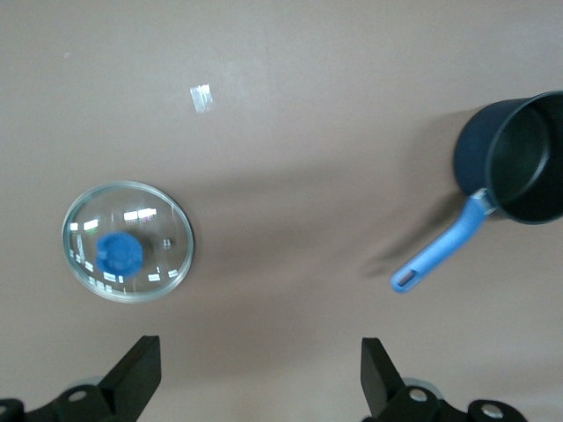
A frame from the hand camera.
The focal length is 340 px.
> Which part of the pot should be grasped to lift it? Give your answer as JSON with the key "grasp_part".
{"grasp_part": "handle"}
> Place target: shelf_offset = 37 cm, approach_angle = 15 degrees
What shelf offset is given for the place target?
The shelf offset is 37 cm.
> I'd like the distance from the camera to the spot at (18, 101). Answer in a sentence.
The camera sees the spot at (18, 101) at a depth of 404 mm.
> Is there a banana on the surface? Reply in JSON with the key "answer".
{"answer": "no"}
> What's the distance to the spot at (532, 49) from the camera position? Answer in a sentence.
The range from the camera to the spot at (532, 49) is 469 mm.
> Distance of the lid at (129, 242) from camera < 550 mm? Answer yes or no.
yes
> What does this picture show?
A glass lid with a blue knob and a dark pot with a blue handle rest on a plain light surface, with two black gripper fingers at the bottom edge.
